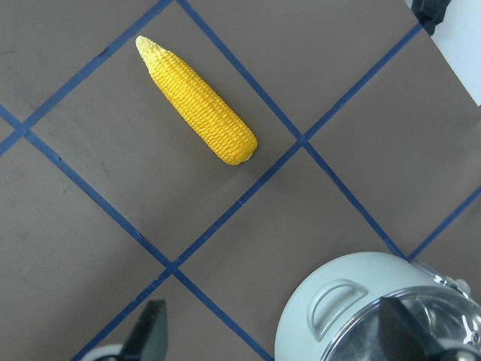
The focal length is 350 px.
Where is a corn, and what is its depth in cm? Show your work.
Position in the image: (207, 114)
Edges: (136, 38), (248, 158)
Apparent span = √((248 − 136)² + (158 − 38)²) = 164 px
True span ≈ 18.4 cm
Distance = focal length × true span ÷ apparent span = 350 × 18.4 ÷ 164 = 39.3 cm
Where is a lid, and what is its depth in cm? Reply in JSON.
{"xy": [449, 316], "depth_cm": 41.7}
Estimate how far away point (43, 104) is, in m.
0.397
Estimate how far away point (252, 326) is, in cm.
47.4
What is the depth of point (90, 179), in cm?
41.5
